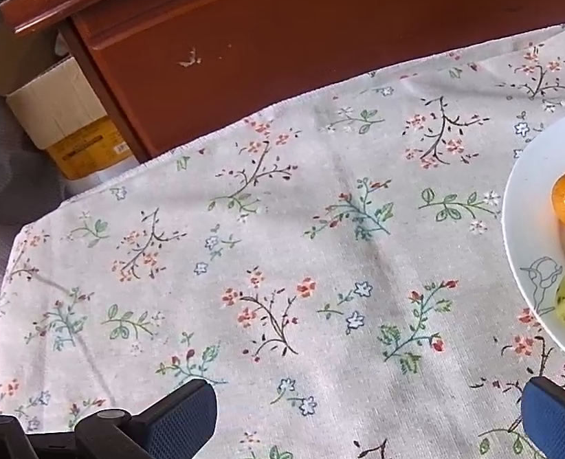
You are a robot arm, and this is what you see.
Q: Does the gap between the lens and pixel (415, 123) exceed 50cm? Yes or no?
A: No.
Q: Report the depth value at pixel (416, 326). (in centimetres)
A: 23.9cm.
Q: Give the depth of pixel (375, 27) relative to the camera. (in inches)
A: 12.9in.
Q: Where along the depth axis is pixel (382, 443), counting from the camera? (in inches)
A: 8.2in.
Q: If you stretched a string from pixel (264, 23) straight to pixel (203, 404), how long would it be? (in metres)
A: 0.255m.
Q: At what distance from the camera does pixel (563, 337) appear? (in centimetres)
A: 19.3cm.
